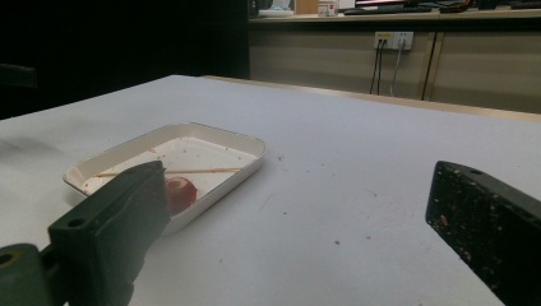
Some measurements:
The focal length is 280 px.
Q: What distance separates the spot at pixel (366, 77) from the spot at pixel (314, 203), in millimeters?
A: Close to 1459 millimeters.
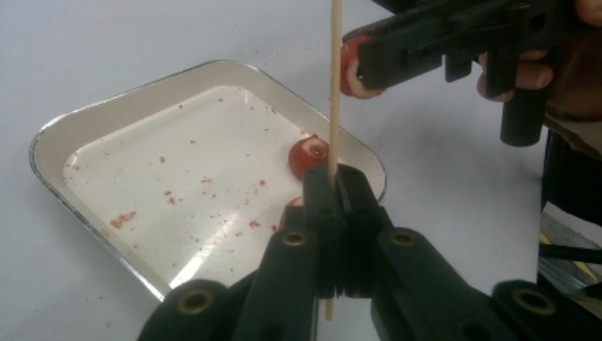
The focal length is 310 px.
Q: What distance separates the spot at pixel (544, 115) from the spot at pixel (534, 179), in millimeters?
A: Close to 100 millimeters.
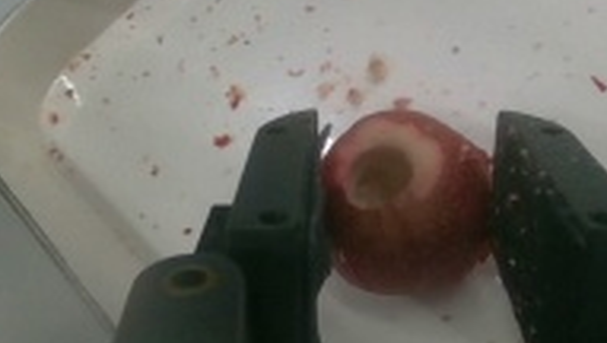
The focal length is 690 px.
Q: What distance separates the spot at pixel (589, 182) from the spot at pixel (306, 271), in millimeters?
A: Close to 33 millimeters.
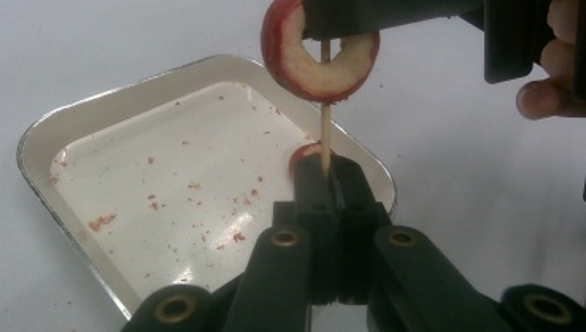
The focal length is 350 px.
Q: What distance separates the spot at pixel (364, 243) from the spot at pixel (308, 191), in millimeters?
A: Close to 20 millimeters.
